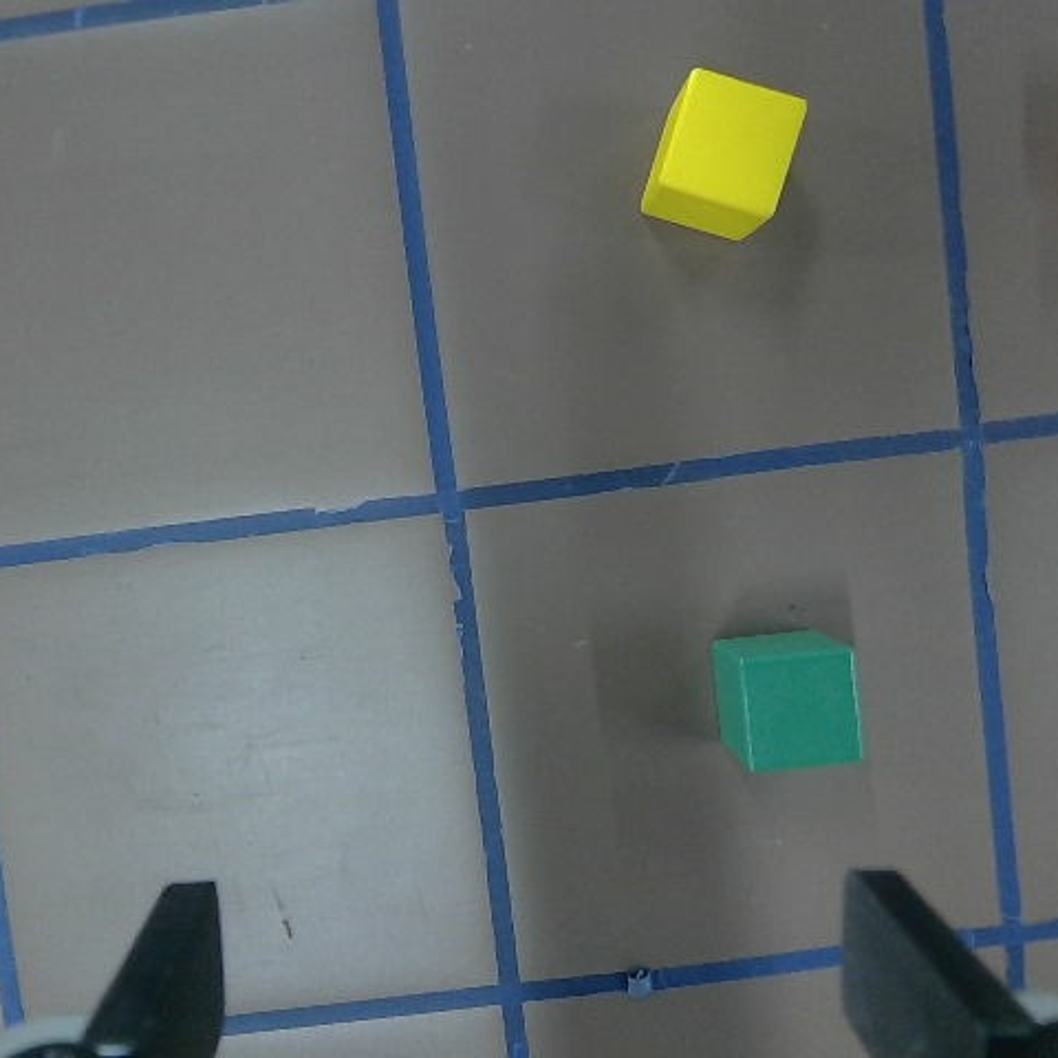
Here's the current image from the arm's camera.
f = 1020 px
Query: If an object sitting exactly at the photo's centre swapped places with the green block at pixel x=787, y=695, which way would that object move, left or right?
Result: right
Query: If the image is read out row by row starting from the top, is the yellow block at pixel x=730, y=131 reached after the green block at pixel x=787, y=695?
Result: no
